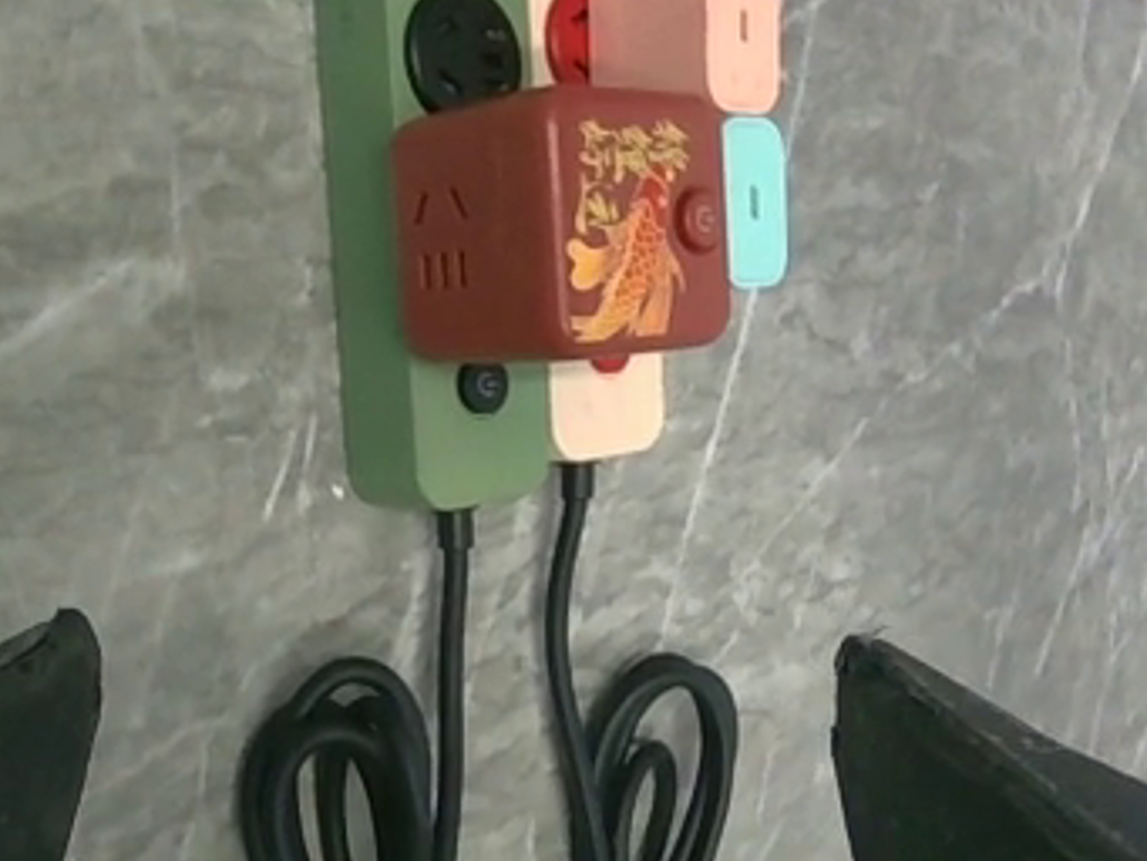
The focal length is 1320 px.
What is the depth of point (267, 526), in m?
0.330
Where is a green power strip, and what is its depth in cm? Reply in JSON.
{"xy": [418, 445], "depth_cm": 32.4}
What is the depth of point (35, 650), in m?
0.135
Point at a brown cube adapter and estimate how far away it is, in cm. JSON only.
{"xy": [560, 206], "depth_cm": 26.8}
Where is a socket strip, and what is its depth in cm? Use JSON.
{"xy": [603, 412], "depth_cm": 36.7}
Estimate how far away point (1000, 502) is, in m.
0.588
